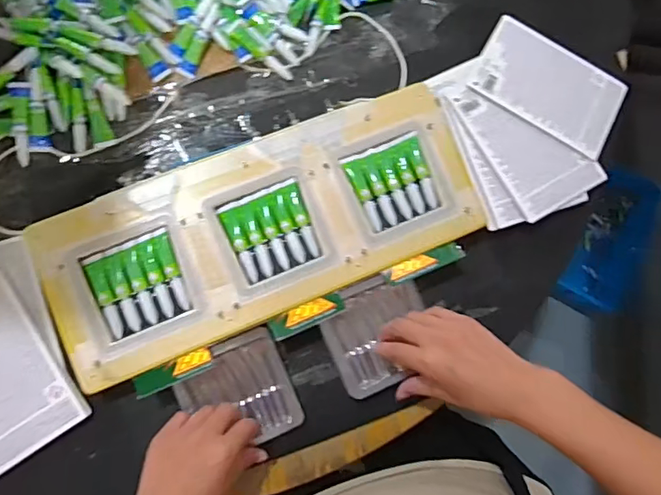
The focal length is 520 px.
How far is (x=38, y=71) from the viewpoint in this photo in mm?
529

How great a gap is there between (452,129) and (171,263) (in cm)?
33.0

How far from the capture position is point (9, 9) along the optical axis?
1.762ft

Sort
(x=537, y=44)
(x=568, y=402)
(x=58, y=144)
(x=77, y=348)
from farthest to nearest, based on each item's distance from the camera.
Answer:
(x=537, y=44) > (x=58, y=144) > (x=77, y=348) > (x=568, y=402)

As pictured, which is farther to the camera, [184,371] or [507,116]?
[507,116]

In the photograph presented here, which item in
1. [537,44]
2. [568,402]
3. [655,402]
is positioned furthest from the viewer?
[655,402]

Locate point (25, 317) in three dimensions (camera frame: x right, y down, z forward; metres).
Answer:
(-0.293, 0.067, 0.501)

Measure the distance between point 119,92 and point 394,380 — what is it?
15.96 inches

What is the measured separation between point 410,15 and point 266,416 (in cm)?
47.4

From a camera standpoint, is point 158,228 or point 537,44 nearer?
point 158,228

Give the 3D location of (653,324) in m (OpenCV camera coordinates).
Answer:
(0.822, 0.195, 1.326)

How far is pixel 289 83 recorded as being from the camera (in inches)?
22.36

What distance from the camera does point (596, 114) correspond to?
1.962ft

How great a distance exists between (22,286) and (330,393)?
1.050 ft

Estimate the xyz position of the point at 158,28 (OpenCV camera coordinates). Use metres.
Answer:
(-0.180, -0.230, 0.545)

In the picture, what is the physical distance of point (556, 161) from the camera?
22.85 inches

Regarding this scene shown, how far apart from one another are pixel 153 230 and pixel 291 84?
0.711ft

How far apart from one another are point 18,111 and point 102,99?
0.079 meters

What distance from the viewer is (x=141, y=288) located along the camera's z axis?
0.496 m

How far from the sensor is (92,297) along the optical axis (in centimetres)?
48.8

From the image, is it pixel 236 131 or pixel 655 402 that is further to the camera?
pixel 655 402

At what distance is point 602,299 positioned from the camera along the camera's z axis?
4.450 feet

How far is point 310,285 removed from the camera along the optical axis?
51.5 centimetres
